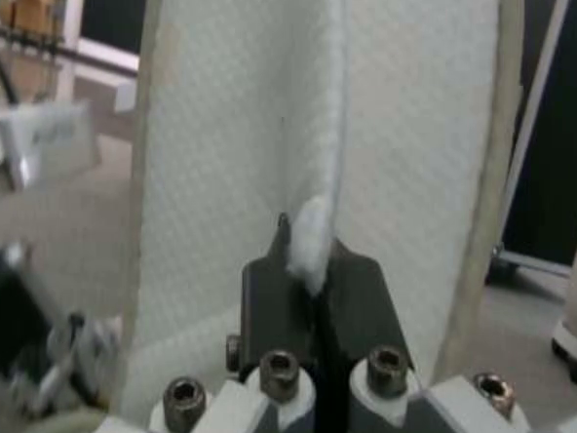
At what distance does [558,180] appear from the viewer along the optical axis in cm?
225.9

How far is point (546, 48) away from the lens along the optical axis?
207.8 centimetres

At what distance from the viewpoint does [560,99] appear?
2.158 metres

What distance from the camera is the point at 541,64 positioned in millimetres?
2090
